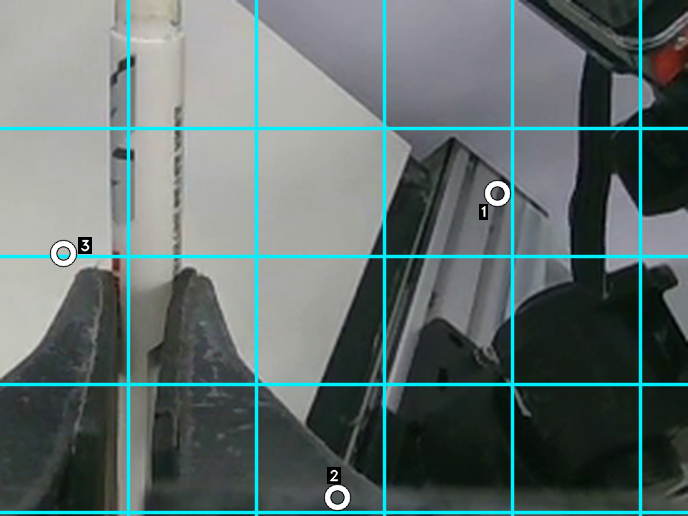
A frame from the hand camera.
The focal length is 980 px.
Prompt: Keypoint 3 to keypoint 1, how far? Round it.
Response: Approx. 37 centimeters

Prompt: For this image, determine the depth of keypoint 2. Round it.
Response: Approx. 4 centimeters

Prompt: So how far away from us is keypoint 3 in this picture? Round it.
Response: Approx. 44 centimeters

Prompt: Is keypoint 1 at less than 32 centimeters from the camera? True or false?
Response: False

